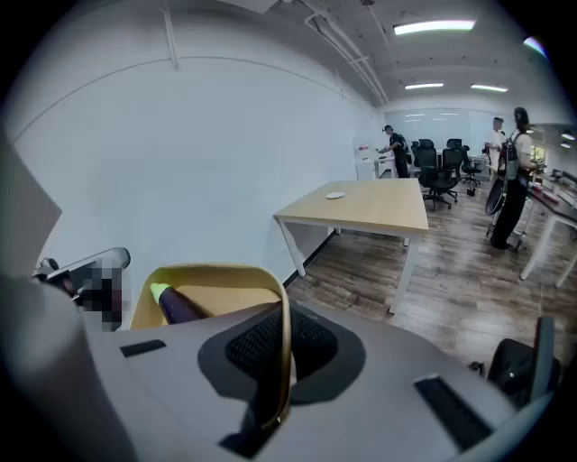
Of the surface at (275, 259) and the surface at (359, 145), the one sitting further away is the surface at (359, 145).
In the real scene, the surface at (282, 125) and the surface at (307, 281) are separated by 150.0 centimetres, point to point.
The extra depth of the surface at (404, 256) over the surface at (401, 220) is 62.6 centimetres.
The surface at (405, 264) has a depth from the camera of 56.9 centimetres.
